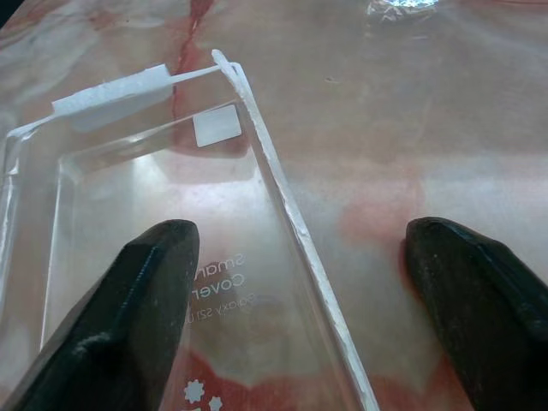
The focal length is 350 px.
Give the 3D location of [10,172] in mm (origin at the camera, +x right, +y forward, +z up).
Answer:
(-114, 146, 13)

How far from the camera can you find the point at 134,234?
0.12 metres

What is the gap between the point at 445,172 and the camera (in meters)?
0.12

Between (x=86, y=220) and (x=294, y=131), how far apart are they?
8.5 centimetres

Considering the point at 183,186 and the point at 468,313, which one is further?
the point at 183,186

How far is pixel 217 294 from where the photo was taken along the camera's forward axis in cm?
10.5

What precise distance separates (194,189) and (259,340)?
0.06 metres

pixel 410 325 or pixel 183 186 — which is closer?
pixel 410 325

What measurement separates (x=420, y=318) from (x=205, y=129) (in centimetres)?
10.5

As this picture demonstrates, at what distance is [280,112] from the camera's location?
14.3 cm

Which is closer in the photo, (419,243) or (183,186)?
(419,243)

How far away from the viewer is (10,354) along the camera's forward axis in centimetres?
10.3

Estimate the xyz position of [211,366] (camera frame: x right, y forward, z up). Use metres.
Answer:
(-0.018, 0.094, -0.045)

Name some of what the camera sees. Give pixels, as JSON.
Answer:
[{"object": "clear plastic packaging shell", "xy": [163, 205]}]

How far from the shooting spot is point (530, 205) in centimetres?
10.7

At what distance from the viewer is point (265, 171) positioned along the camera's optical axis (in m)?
0.13

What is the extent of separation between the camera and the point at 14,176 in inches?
5.67

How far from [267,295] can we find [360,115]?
80 mm
